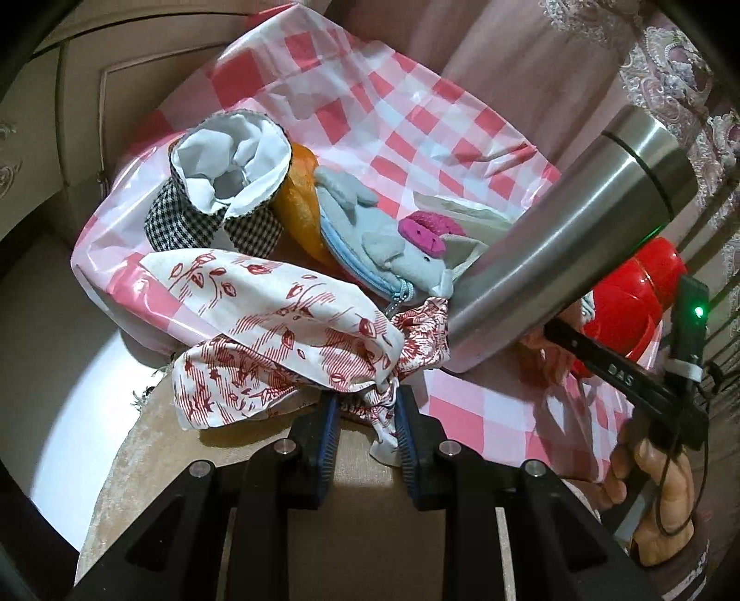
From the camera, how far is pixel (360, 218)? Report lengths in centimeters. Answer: 19.3 centimeters.
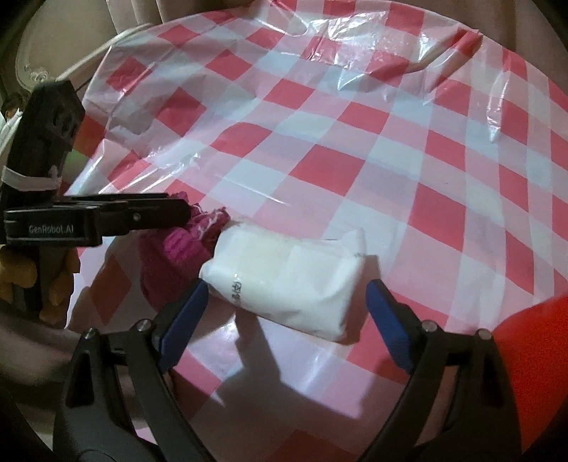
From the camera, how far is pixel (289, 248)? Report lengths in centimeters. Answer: 10.6 centimeters.
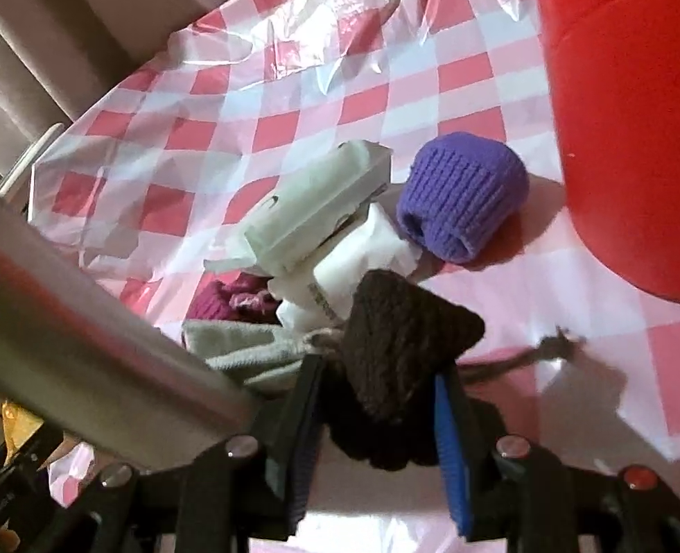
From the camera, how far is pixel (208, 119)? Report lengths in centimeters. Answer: 51.4 centimeters.
